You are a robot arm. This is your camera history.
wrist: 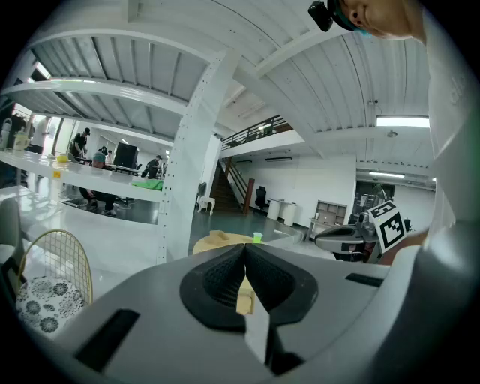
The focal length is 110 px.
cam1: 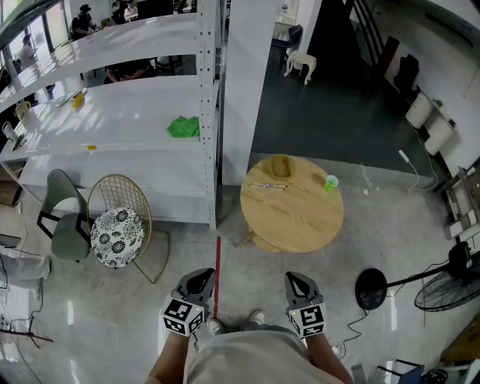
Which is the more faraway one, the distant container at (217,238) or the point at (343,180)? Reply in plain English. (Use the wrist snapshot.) From the camera's viewpoint, the farther of the distant container at (217,238) and the point at (343,180) is the point at (343,180).
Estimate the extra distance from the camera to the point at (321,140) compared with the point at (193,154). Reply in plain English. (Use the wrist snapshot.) The point at (321,140) sits deeper in the scene than the point at (193,154), by 1.52 m.
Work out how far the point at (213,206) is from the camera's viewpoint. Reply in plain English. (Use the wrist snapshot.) Seen from the camera, the point at (213,206) lies at a depth of 2.96 m.
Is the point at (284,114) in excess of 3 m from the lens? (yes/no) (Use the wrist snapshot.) No.
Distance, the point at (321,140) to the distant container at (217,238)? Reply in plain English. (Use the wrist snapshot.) The distance of the point at (321,140) from the distant container at (217,238) is about 3.26 m.
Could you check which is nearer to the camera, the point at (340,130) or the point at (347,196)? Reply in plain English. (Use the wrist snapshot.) Measured from the camera, the closer of the point at (340,130) and the point at (347,196) is the point at (340,130).
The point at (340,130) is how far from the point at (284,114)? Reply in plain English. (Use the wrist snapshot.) The distance separating the point at (284,114) and the point at (340,130) is roughly 1.46 m.
